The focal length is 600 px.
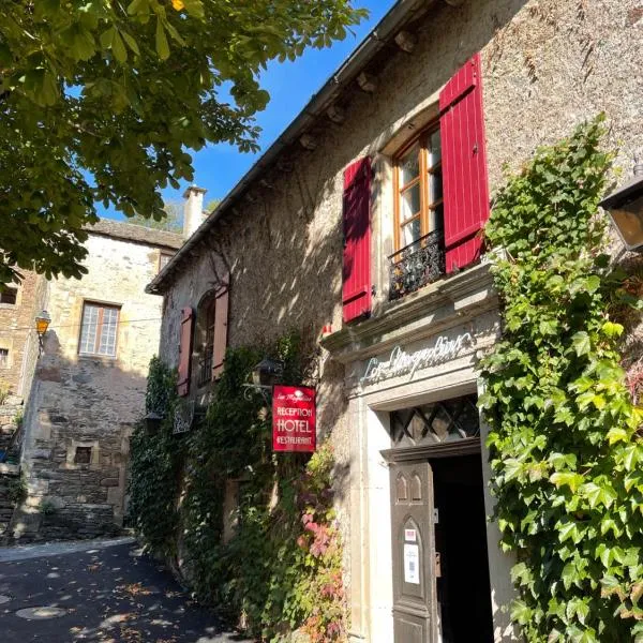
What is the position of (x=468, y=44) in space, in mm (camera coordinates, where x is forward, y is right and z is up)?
(4965, 1219, 2291)

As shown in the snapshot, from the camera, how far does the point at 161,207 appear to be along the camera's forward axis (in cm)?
519

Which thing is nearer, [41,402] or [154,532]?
[154,532]

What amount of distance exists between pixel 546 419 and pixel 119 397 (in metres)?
14.7

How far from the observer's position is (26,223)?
202 inches

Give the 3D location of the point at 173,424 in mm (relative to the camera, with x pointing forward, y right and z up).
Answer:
(10078, -2492, -1736)

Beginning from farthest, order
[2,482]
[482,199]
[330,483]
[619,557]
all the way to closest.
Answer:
1. [2,482]
2. [330,483]
3. [482,199]
4. [619,557]

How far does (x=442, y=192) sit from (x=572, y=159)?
1486 mm

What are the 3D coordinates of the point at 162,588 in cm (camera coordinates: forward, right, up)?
(852, -226, -379)

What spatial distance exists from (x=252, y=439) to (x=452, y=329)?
11.6 ft

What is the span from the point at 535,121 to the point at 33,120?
3.52 m

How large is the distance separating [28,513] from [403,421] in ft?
40.5

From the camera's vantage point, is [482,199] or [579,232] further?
[482,199]

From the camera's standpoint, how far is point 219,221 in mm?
9383

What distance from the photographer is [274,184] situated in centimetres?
798

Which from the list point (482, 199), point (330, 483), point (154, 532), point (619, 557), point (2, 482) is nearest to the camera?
point (619, 557)

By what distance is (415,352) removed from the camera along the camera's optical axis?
4.96 meters

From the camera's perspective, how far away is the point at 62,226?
503 cm

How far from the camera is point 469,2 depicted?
4980 mm

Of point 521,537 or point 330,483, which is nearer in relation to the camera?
point 521,537

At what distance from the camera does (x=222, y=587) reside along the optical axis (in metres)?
7.18

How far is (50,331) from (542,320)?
1495 centimetres

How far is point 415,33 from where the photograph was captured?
18.0 feet
